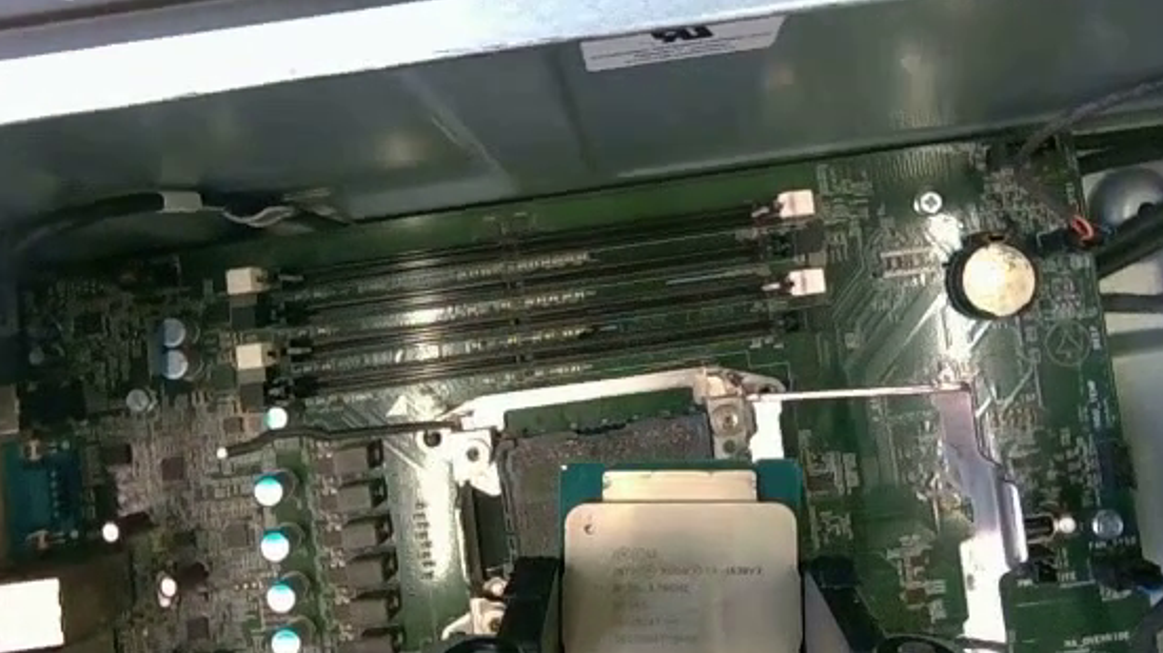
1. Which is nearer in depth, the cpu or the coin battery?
the cpu
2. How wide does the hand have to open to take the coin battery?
about 2.4cm
